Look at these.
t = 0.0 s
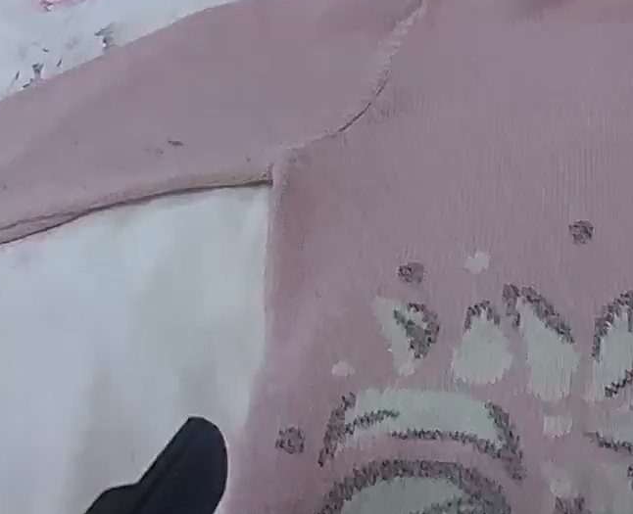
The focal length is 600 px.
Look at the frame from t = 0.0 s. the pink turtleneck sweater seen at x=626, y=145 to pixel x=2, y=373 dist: 38.1 centimeters
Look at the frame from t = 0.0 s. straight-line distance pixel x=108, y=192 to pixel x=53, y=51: 17.4 centimeters
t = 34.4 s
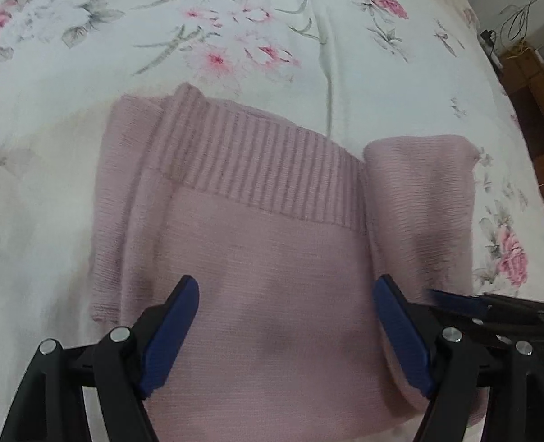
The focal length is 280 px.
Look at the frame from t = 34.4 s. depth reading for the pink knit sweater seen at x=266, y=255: 19.9 centimeters
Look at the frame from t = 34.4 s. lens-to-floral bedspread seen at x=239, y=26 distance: 24.9 centimeters
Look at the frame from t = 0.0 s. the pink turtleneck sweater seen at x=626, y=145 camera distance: 27.8 centimeters
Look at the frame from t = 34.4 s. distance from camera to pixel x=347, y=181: 24.8 centimeters
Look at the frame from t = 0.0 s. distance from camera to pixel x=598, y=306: 24.9 centimeters
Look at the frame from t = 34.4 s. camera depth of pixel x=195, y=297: 11.5 centimeters
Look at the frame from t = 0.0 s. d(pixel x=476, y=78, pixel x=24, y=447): 33.4 centimeters
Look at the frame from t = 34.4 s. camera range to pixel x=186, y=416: 14.1 centimeters
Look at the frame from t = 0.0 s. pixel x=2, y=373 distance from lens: 32.9 centimeters
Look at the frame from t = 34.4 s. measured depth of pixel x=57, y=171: 14.7 centimeters
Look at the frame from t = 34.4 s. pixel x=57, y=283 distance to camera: 13.2 centimeters
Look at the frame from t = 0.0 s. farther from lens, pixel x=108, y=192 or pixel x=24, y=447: pixel x=108, y=192
